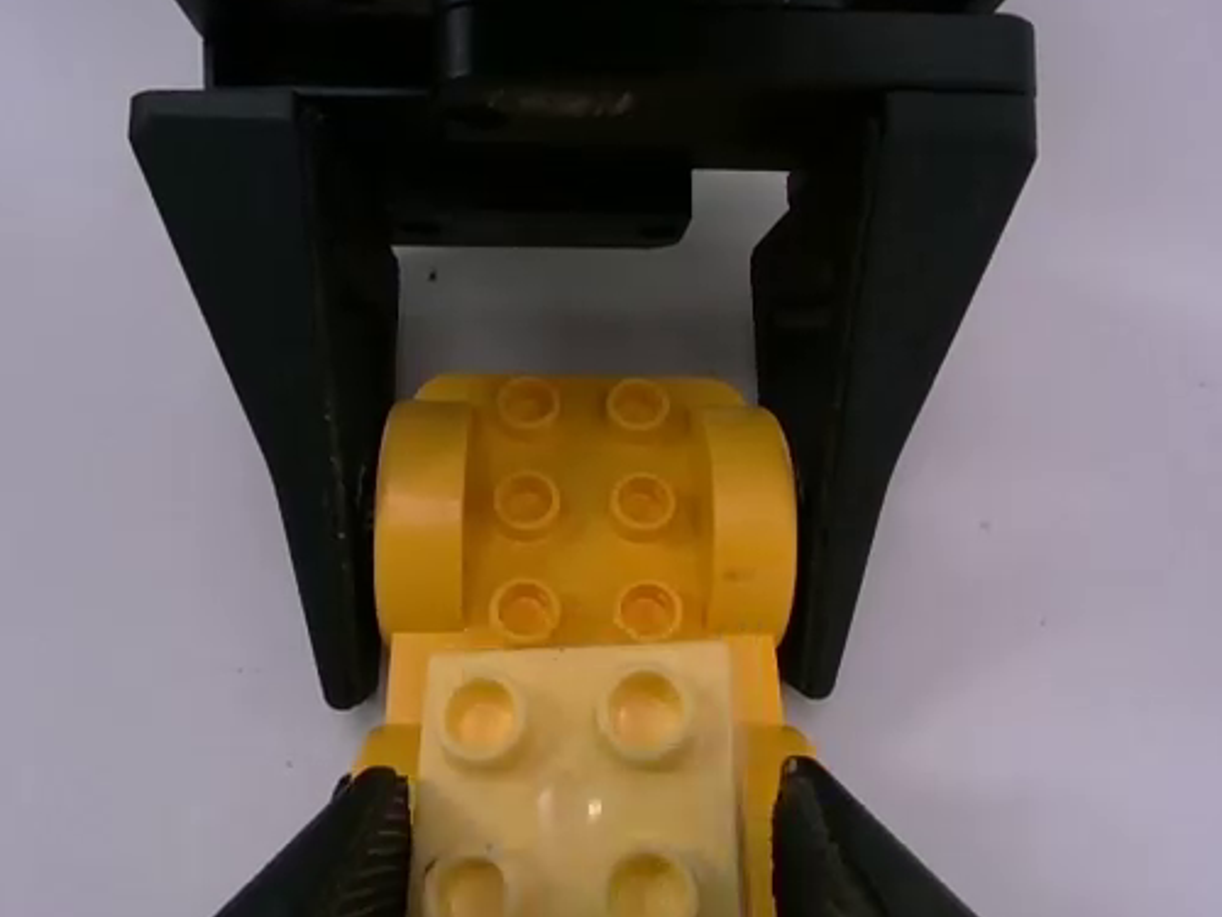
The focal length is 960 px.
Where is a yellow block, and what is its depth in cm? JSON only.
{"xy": [578, 874], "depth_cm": 8.6}
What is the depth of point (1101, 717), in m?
0.146
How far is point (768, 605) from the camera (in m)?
0.120
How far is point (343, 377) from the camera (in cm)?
12.0
